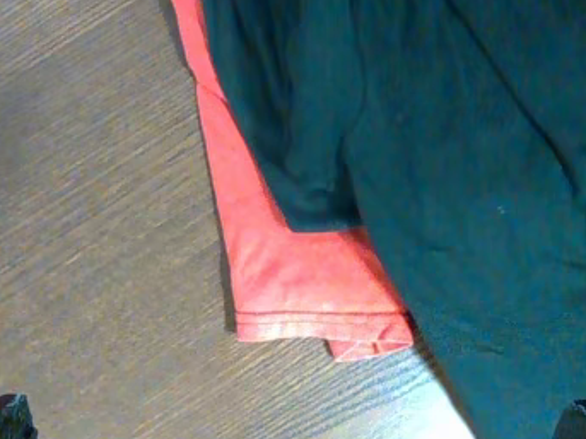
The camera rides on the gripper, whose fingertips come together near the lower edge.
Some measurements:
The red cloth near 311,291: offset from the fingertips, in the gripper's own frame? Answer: Right by 0.8 cm, down by 8.6 cm, forward by 18.5 cm
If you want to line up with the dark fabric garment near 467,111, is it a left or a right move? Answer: Right
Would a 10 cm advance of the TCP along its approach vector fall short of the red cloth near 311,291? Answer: Yes
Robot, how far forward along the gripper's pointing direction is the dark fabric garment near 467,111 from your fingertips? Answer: 21.6 cm
